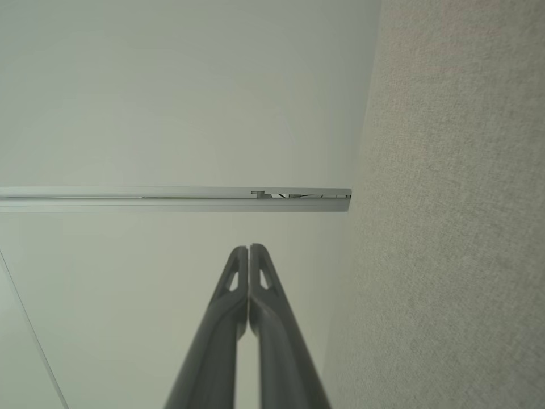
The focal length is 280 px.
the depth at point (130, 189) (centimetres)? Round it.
70
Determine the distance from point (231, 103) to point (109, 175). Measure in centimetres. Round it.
36
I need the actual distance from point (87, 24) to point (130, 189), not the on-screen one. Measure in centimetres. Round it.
36
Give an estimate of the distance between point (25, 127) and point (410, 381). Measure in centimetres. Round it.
87
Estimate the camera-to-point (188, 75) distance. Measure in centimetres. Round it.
63
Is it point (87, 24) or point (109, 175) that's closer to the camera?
point (87, 24)
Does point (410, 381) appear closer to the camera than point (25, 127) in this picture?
Yes.
